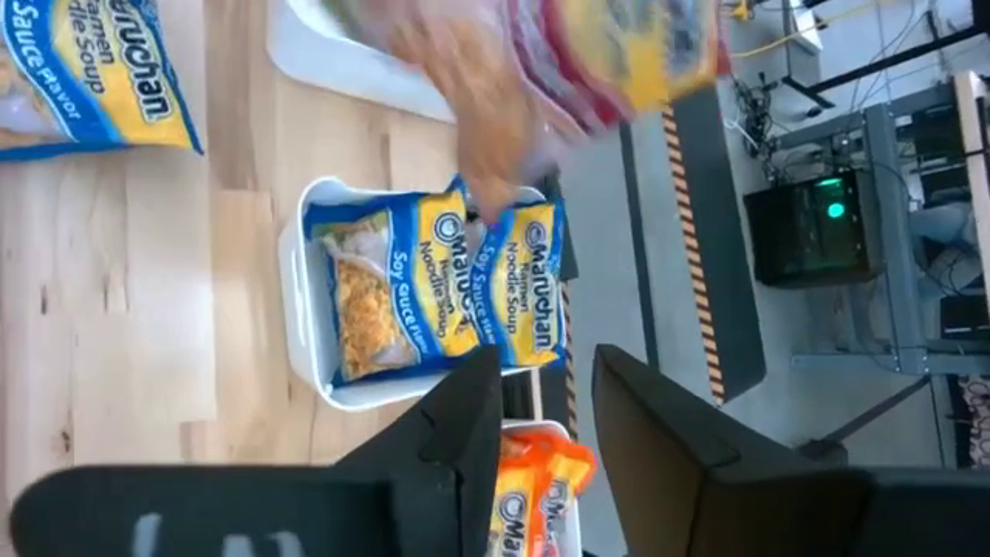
* **the blue Maruchan packet at (517,310) depth from viewpoint:** 379 millimetres
